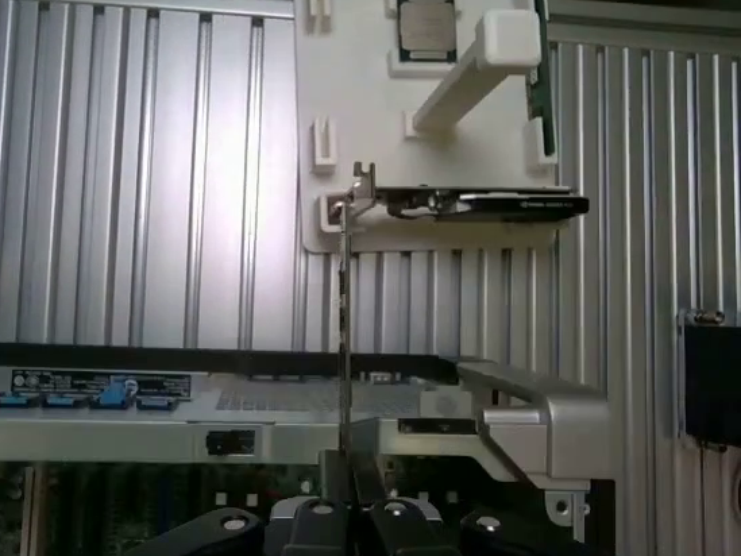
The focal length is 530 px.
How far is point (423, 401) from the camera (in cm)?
24.4
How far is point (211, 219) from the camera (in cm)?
39.2
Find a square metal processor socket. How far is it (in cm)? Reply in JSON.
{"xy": [427, 18], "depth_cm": 39.8}
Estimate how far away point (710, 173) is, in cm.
43.6
